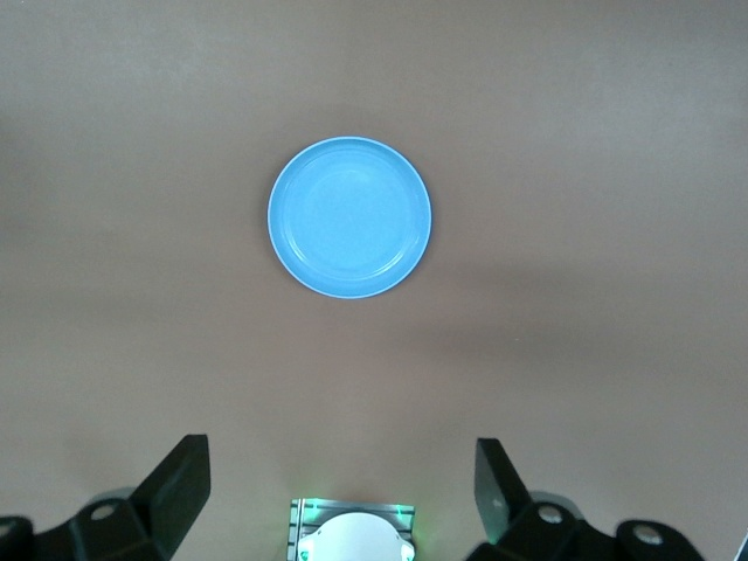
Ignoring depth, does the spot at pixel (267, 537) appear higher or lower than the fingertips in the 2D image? The spot at pixel (267, 537) is lower in the 2D image.
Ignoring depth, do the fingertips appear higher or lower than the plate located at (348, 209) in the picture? In the picture, the fingertips appear lower than the plate located at (348, 209).
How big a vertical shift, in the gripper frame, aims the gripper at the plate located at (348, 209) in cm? About 10.3 cm up.
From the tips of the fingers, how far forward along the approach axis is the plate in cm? About 41.9 cm, forward only.
